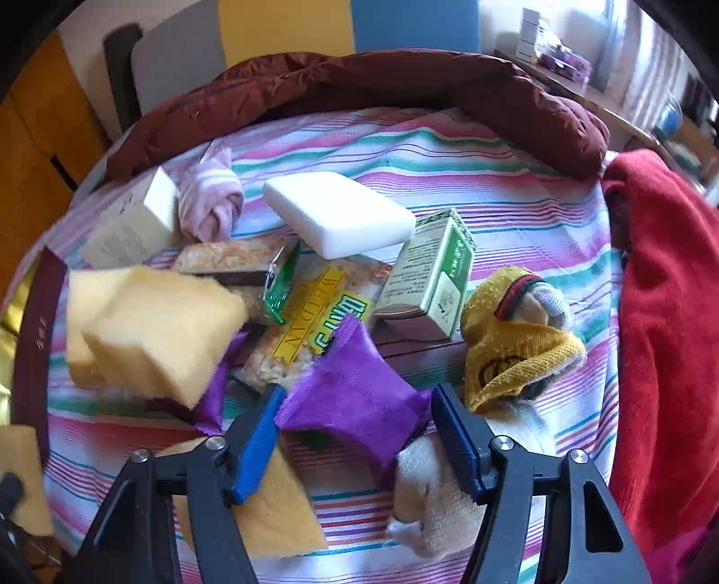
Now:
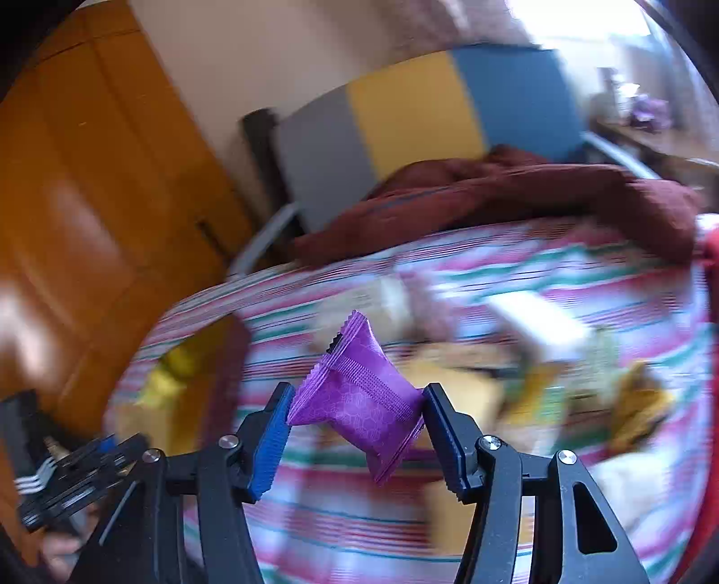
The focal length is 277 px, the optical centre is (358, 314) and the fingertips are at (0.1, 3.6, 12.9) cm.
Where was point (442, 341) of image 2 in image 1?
[212, 240]
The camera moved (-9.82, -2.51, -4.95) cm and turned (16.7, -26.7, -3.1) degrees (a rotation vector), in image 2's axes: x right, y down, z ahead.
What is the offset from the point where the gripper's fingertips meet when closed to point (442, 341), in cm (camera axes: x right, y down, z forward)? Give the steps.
Same point in image 1: (212, 240)
Lens distortion: too large to triangulate
Depth ≈ 25.7 cm
Right of the camera ≈ 8.1 cm
Down from the camera ≈ 2.5 cm
Offset = (right, down, depth) - fingertips = (8.1, 2.5, 25.7) - (0.1, 3.6, 12.9) = (8.0, -1.1, 12.8) cm
Between the fingers? no
